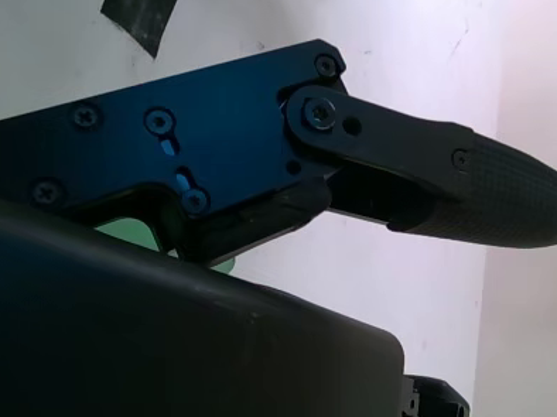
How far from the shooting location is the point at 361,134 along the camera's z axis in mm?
93

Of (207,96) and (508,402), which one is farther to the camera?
(508,402)

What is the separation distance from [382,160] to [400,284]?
0.363m

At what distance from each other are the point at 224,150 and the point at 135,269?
0.096 ft

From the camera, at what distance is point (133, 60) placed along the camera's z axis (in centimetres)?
23.3

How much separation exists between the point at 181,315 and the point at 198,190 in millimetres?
25

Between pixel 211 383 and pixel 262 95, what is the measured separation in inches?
1.86

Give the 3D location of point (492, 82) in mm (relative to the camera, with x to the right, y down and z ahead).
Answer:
(274, -162, 682)

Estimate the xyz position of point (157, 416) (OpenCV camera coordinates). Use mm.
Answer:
(-13, 23, 64)

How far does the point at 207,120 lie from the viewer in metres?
0.090

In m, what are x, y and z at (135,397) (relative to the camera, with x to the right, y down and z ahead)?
(-0.015, 0.021, 0.063)

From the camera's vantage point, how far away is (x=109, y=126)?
0.280 feet

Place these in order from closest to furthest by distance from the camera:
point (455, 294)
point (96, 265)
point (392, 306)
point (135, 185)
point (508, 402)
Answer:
point (96, 265) → point (135, 185) → point (392, 306) → point (455, 294) → point (508, 402)

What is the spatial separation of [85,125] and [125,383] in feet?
0.129

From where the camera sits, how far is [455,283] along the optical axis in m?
0.547

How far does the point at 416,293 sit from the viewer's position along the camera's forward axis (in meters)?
0.463

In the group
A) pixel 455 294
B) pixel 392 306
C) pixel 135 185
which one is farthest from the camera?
pixel 455 294

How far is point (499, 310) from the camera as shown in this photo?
0.757 metres

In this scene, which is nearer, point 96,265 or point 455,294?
point 96,265

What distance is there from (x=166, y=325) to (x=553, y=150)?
860 millimetres

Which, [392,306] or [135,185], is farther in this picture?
[392,306]

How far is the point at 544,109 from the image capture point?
0.827 metres

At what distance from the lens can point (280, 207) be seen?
9.1 cm
